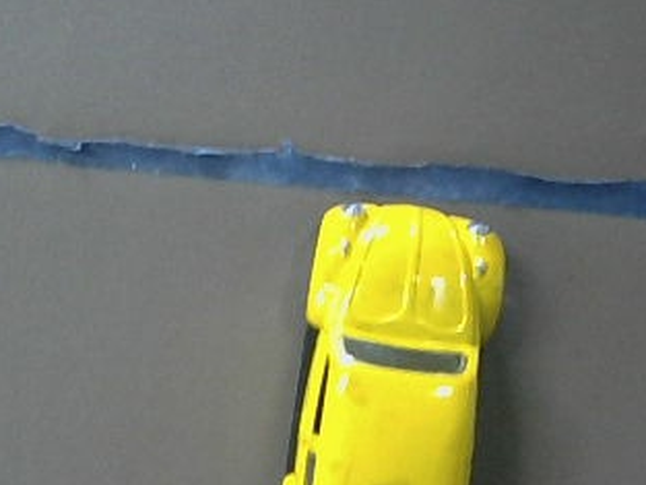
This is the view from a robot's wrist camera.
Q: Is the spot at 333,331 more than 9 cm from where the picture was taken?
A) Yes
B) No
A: A)
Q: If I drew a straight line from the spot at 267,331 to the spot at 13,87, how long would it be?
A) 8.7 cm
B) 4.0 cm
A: A)
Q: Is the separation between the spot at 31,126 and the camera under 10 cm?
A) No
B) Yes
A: A)
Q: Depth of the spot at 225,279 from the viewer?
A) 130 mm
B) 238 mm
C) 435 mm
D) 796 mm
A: B)
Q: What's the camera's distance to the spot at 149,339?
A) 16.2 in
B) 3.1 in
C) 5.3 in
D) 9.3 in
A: D)
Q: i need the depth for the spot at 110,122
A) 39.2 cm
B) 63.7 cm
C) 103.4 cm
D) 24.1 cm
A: D)
